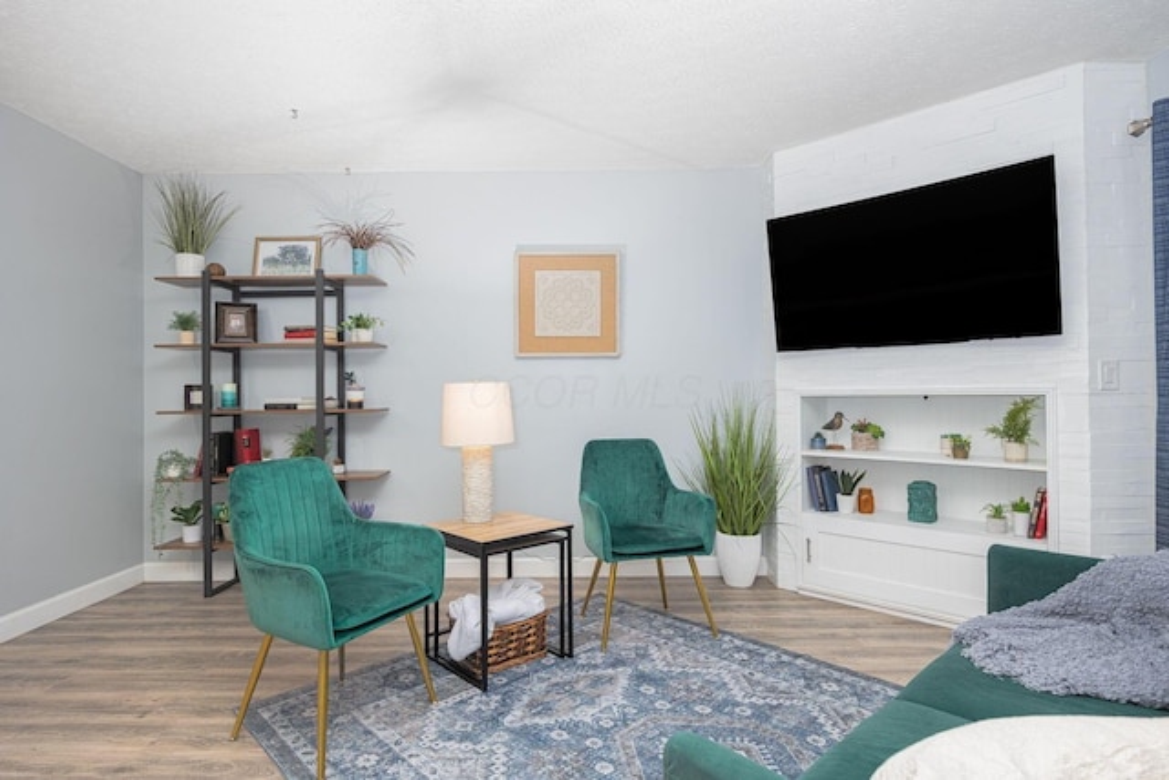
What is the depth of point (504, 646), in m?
2.67
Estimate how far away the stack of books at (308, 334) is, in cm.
377.7
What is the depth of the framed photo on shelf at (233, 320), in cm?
380.9
